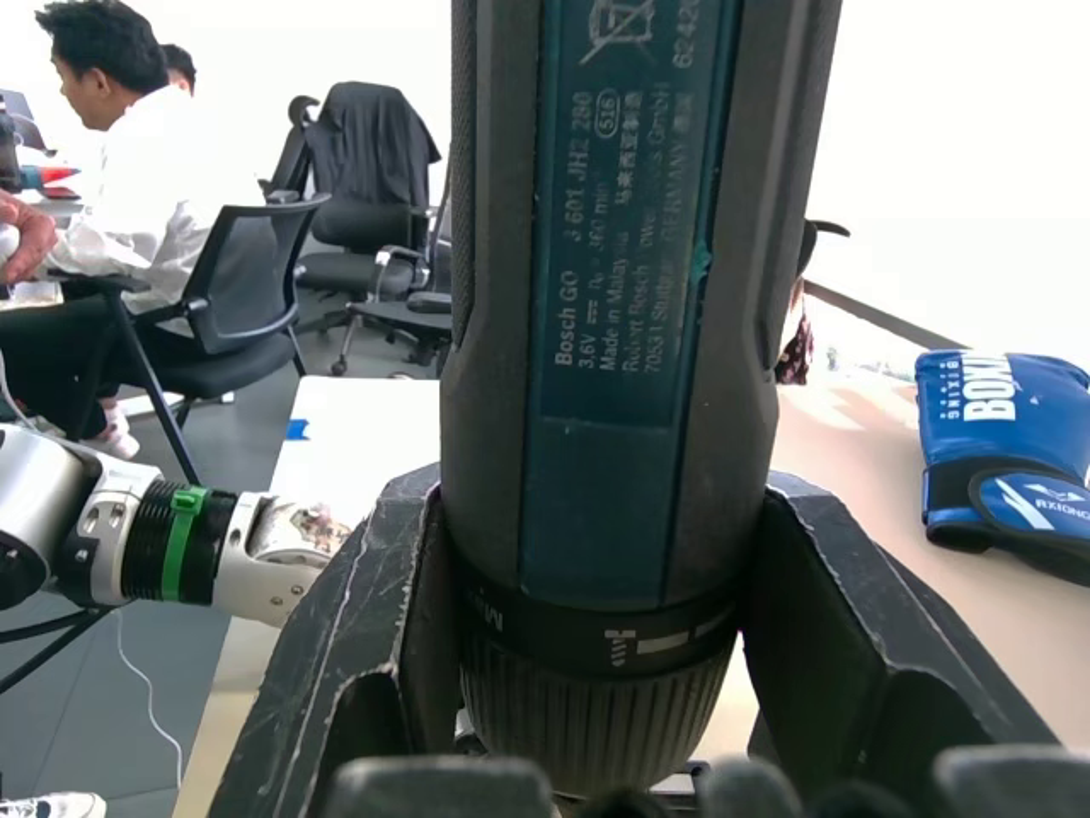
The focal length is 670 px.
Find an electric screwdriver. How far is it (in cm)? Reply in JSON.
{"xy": [625, 251], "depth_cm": 5.8}
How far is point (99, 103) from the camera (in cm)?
140.7
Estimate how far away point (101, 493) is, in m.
0.31
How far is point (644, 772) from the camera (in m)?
0.08
